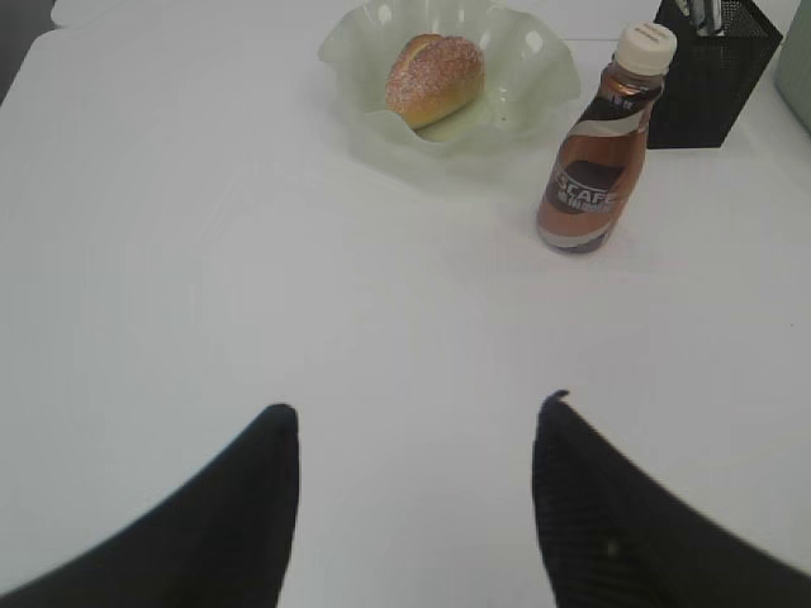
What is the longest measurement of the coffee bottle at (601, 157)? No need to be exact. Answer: 163mm
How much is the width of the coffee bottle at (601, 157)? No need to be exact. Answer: 47mm
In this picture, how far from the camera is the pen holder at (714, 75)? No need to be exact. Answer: 502mm
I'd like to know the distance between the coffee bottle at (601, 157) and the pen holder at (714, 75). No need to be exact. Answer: 176mm
